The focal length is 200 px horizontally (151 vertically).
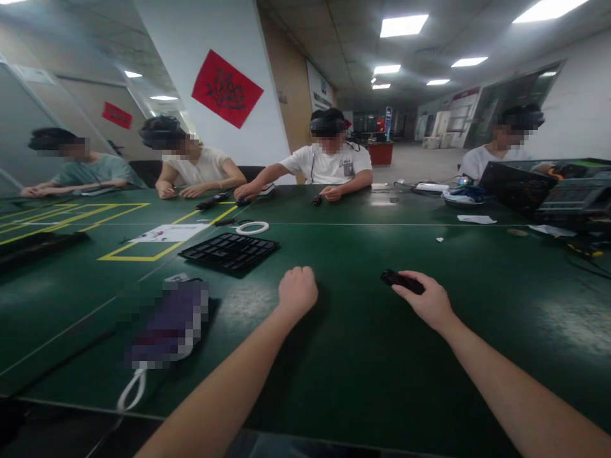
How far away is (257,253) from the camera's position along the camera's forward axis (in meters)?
0.598

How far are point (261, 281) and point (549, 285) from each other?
650 mm

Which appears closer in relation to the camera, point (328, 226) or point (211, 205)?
point (328, 226)

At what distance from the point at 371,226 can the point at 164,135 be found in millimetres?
1301

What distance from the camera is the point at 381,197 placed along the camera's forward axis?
939mm

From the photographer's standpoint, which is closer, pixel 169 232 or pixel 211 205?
pixel 169 232

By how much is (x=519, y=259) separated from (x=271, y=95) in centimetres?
315.7

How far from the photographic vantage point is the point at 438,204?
769 mm

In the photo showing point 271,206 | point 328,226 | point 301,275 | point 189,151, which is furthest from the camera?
point 189,151

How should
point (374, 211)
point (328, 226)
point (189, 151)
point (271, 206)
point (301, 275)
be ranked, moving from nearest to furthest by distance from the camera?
point (301, 275) < point (328, 226) < point (374, 211) < point (271, 206) < point (189, 151)

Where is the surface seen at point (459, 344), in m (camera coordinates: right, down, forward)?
(0.216, 0.216, 0.247)

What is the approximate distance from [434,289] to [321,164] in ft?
3.787

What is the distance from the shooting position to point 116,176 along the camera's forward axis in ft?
6.353

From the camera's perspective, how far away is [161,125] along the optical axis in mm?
1173

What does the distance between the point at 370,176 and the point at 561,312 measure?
3.191 feet

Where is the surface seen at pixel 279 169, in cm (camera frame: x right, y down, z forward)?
(-14.3, -46.0, 120.2)

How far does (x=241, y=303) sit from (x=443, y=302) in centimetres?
37.7

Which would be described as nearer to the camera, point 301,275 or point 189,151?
point 301,275

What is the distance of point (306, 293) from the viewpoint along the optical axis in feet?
1.230

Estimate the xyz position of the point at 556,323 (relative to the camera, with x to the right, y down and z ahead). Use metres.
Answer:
(0.443, 0.223, 0.282)

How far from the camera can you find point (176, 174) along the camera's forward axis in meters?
1.523

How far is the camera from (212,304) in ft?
1.478

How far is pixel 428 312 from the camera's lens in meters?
0.279
